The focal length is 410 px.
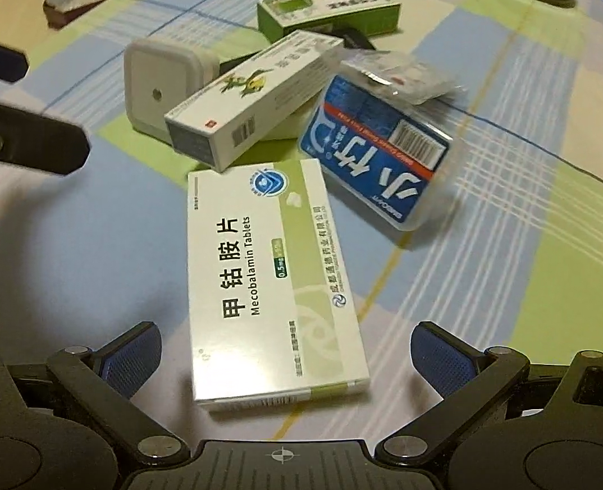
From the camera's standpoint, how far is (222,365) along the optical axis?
0.524 feet

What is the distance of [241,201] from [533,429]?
0.168 m

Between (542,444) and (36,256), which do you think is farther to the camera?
(36,256)

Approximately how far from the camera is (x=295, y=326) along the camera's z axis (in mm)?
169

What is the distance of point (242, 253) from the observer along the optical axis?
187mm

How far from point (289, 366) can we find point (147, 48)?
193 mm

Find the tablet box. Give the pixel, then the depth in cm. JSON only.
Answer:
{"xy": [277, 280], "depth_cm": 18.0}

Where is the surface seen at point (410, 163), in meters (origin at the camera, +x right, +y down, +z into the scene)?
(0.053, -0.039, 0.195)

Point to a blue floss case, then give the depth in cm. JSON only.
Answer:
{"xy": [373, 159], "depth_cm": 20.5}

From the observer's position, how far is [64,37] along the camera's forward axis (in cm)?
34.3

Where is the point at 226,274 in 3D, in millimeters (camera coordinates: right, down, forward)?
(-33, 13, 181)

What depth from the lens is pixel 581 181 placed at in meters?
0.248

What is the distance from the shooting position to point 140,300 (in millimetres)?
200

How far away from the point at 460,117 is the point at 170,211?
0.207m

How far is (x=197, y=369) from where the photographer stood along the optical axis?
0.159m

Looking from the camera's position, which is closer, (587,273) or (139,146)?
(587,273)

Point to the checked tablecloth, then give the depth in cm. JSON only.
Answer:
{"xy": [59, 241], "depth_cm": 21.7}

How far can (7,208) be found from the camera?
9.00 inches

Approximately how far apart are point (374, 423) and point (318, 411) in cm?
2.5

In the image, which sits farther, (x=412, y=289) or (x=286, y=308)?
(x=412, y=289)
